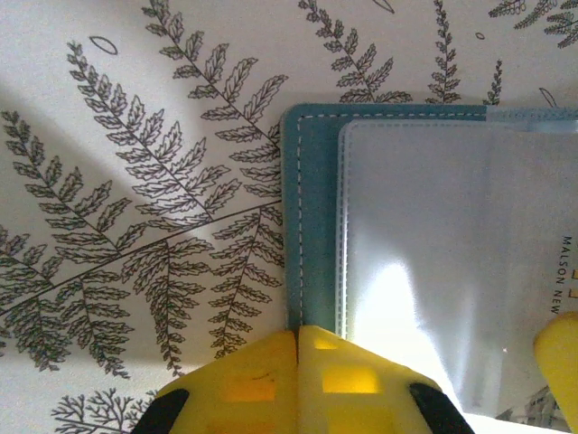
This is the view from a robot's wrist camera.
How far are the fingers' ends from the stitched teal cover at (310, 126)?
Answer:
5.7 centimeters.
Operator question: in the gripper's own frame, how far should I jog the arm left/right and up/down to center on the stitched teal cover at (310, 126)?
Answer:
Right: 0.3 centimeters, up: 5.5 centimeters.
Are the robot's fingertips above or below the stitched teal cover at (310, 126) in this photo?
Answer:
Below.
